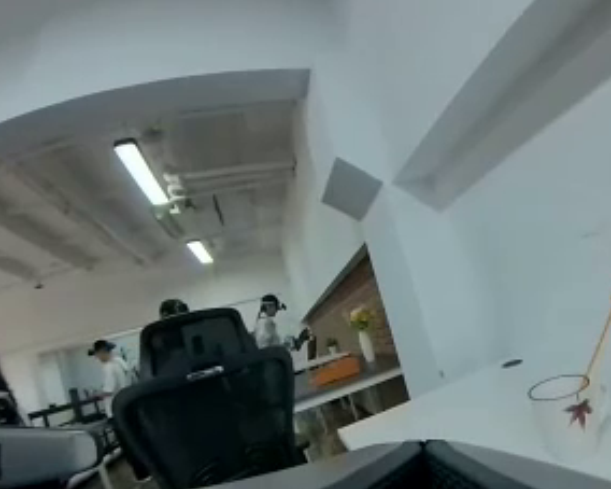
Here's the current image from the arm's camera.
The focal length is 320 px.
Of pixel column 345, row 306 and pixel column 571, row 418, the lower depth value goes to pixel column 571, row 418.
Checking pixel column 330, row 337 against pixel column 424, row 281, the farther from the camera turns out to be pixel column 330, row 337.
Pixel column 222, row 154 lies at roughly 3.77 m from the camera.
